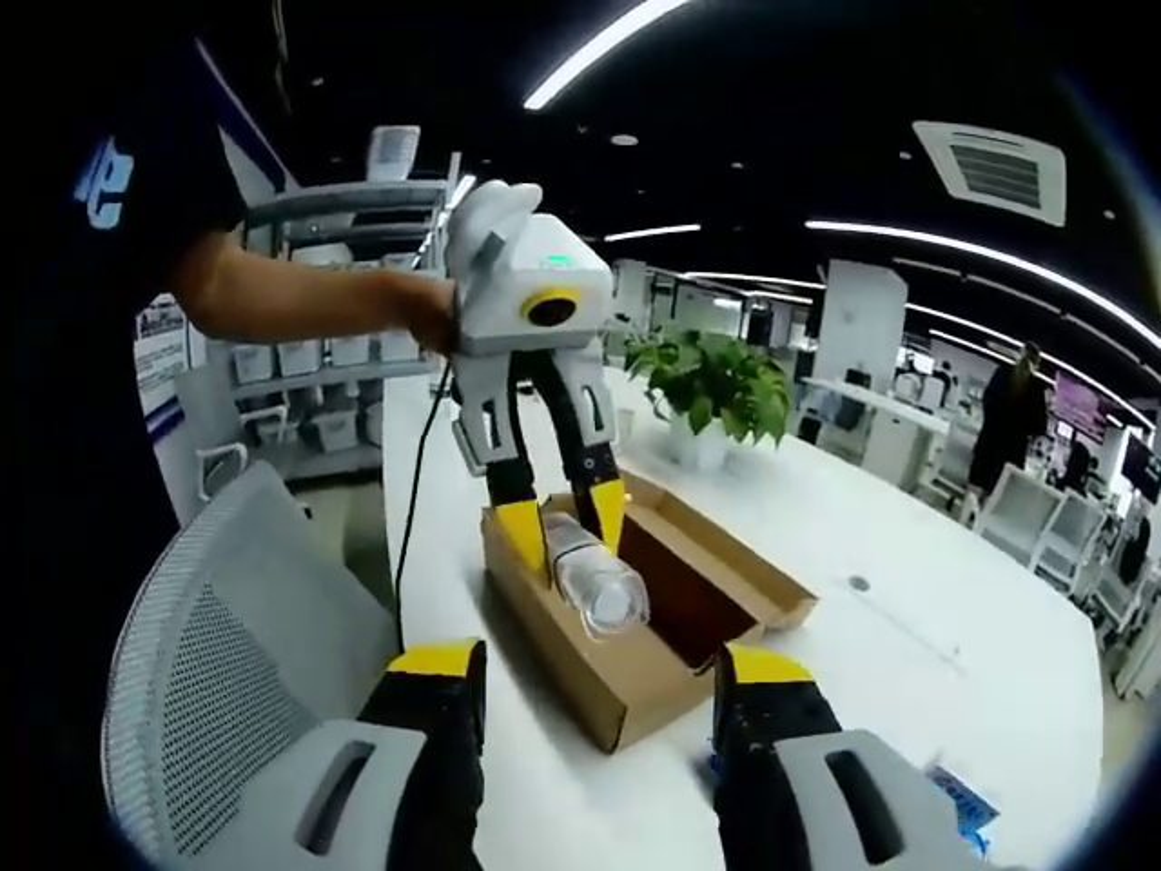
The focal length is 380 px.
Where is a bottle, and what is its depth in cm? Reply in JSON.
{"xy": [594, 583], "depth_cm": 14.7}
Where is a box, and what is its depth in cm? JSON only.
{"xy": [566, 657], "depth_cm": 28.0}
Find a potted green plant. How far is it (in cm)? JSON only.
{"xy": [712, 381], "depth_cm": 70.8}
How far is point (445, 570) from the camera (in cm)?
44.9
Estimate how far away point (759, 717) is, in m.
0.060
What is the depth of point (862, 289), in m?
4.105
